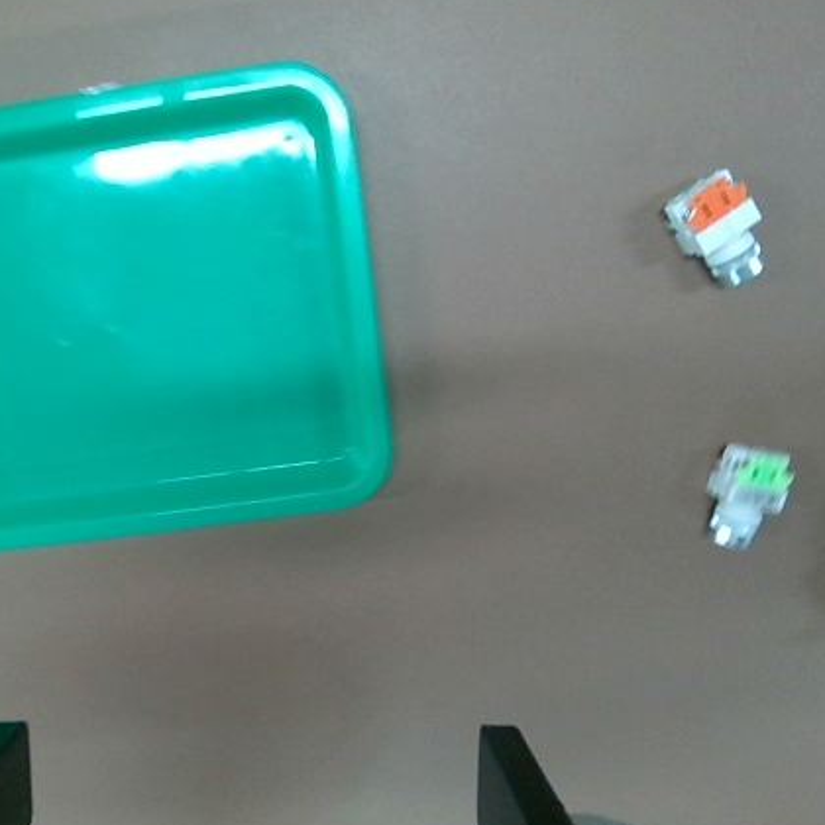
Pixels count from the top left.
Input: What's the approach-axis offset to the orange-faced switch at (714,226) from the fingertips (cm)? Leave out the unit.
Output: 28.9
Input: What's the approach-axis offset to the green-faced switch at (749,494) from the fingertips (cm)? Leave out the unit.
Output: 31.7
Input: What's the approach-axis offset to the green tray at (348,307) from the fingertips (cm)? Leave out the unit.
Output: 30.1
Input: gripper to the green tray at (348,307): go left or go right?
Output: right
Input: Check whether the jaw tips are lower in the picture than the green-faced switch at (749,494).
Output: yes
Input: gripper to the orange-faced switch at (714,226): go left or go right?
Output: right
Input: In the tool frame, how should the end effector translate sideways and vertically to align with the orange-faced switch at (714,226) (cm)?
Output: right by 24.6, up by 16.9
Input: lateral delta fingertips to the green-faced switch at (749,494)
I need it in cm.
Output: right by 29.1
